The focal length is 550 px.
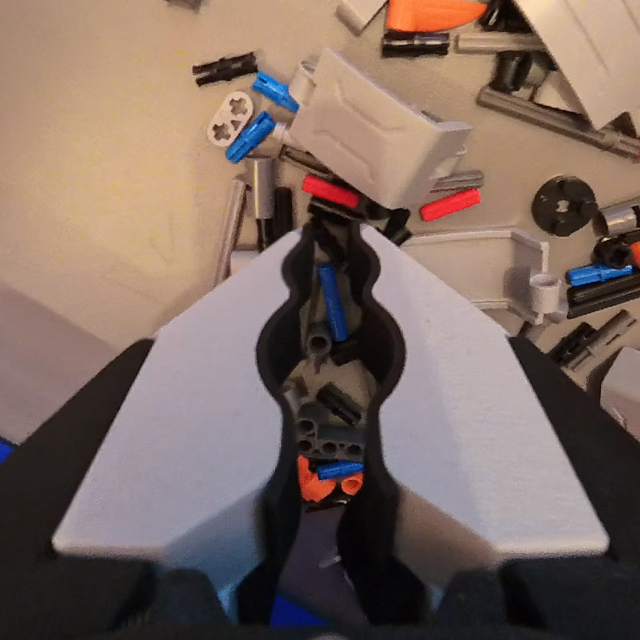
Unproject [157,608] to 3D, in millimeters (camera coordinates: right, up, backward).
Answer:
(-17, -30, -60)

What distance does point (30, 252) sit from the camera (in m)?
0.166

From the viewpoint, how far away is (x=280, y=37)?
0.440 ft

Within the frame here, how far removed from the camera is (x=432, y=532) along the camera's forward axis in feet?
0.224

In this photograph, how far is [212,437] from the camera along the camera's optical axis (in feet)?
0.256

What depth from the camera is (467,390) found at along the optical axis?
0.276ft

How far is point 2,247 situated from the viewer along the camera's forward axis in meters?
0.166

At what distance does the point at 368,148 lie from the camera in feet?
0.419

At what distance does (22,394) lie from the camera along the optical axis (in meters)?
0.191

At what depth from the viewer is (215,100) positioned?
14.2cm
